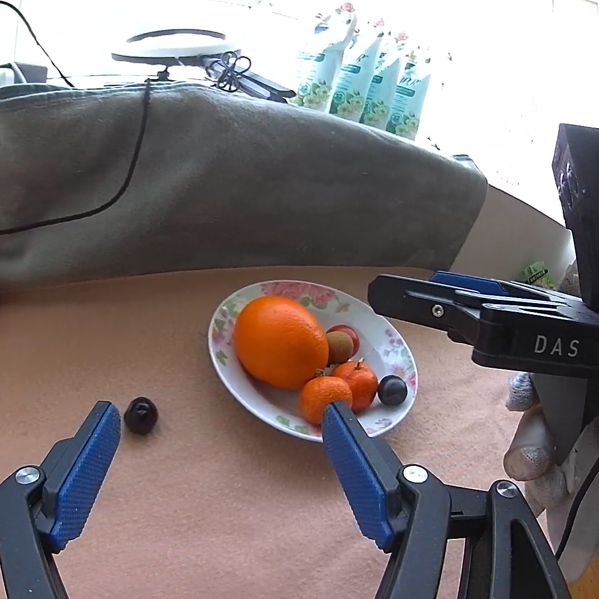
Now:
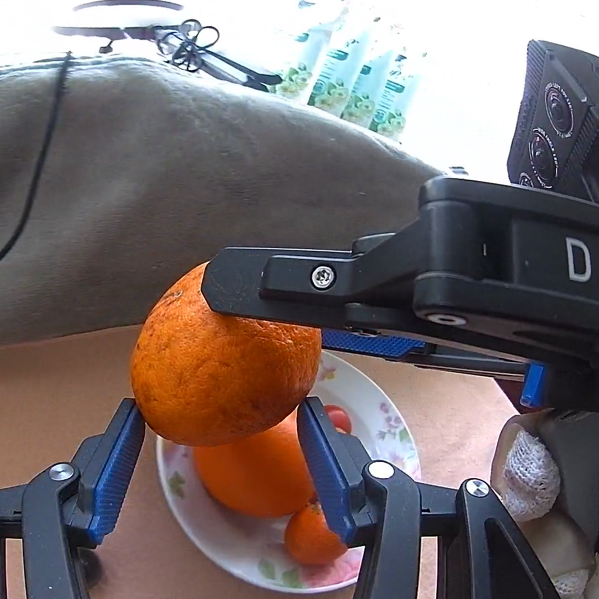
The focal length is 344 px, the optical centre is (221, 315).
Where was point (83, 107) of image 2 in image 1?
[162, 116]
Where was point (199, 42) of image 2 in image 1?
[236, 68]
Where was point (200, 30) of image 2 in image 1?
[237, 59]
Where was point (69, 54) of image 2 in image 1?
[149, 82]
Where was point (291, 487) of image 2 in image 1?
[301, 354]
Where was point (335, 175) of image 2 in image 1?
[339, 159]
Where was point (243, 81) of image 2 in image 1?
[267, 96]
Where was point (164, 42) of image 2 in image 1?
[211, 68]
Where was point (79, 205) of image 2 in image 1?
[161, 178]
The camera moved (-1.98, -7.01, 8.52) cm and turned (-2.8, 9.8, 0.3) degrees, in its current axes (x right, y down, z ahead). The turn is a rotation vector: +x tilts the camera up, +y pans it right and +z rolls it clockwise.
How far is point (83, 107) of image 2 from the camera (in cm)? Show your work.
Match in image 1: (162, 116)
Lens distortion: too large to triangulate
Depth by eye ~ 14.2 cm
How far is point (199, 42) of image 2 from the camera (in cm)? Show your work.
Match in image 1: (236, 68)
Lens distortion: too large to triangulate
Depth by eye ~ 22.9 cm
